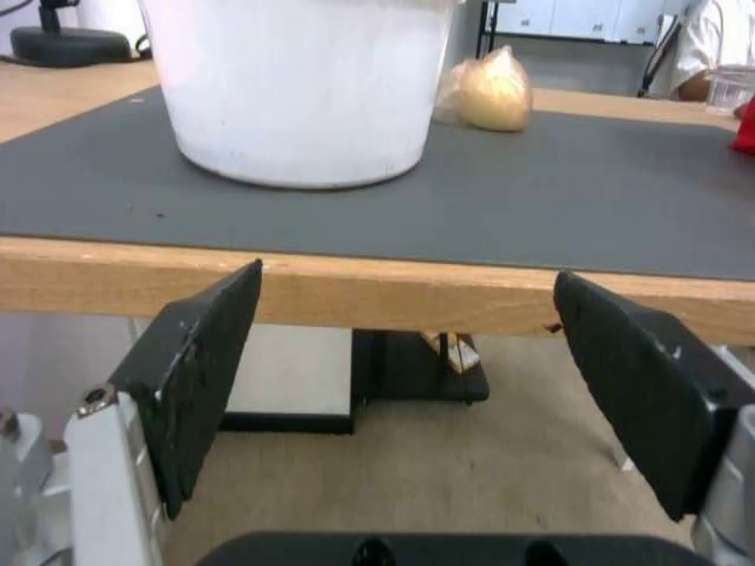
The camera sees the bagged pale bun at a depth of 0.389 m.
The breadth of the bagged pale bun is about 0.083 m.
